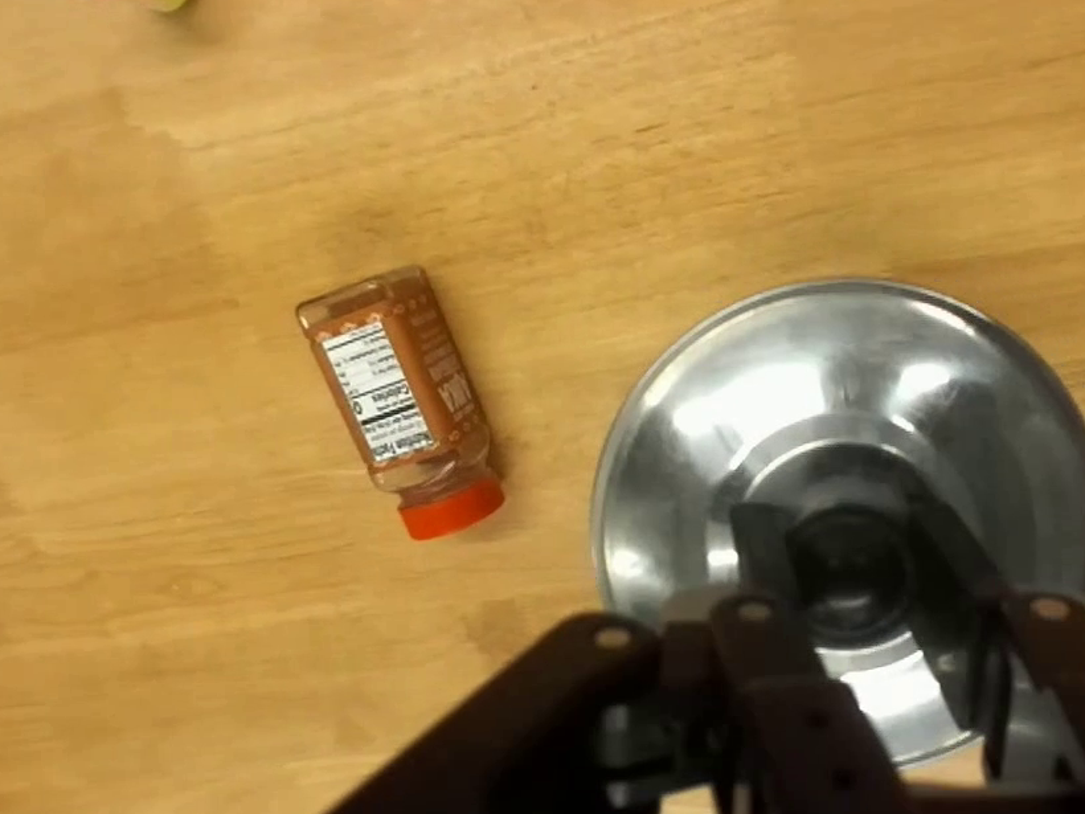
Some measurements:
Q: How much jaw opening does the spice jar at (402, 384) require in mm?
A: 53
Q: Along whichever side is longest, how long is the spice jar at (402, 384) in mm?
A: 106
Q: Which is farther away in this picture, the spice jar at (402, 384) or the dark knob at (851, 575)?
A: spice jar
